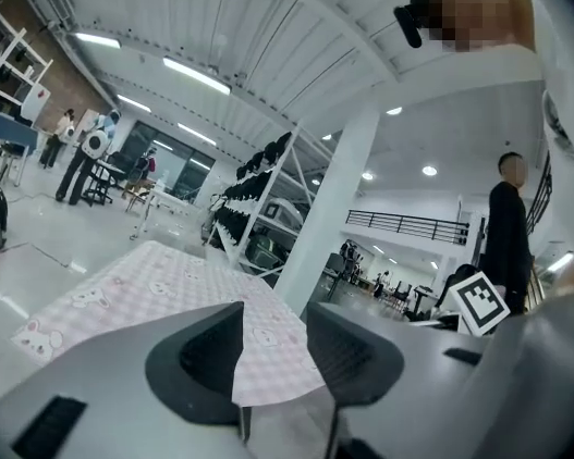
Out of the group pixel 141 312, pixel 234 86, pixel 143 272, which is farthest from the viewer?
pixel 234 86

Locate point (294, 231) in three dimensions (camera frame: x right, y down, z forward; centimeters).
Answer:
(7.1, 1.5, 151.9)

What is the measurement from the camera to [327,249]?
1.442 m

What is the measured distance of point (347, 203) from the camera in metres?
1.478

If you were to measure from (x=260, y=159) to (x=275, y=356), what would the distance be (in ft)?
6.716

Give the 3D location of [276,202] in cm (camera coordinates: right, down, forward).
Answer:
(-10.3, -25.6, 154.7)

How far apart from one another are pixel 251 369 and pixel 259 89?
130.07 inches

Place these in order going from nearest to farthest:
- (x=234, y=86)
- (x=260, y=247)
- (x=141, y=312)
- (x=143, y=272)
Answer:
(x=141, y=312) → (x=143, y=272) → (x=260, y=247) → (x=234, y=86)

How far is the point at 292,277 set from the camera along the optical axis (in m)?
1.354

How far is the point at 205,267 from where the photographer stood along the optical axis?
2.293 ft

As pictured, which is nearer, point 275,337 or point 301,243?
point 275,337

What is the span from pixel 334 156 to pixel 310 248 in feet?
3.215

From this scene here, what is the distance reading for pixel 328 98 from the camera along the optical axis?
196.1cm

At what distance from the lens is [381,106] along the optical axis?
4.816ft

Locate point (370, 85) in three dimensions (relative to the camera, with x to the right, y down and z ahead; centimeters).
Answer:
(105.0, -173.1, 147.8)

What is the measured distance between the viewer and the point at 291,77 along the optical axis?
1.813m

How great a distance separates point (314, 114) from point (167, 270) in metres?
2.966

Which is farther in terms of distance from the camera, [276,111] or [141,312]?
[276,111]

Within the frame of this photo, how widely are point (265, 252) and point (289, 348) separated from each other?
101.5cm

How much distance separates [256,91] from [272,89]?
0.347 metres

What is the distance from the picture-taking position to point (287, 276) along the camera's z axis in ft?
4.596

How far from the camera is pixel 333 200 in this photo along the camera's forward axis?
141.8 centimetres

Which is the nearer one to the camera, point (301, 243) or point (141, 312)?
point (141, 312)
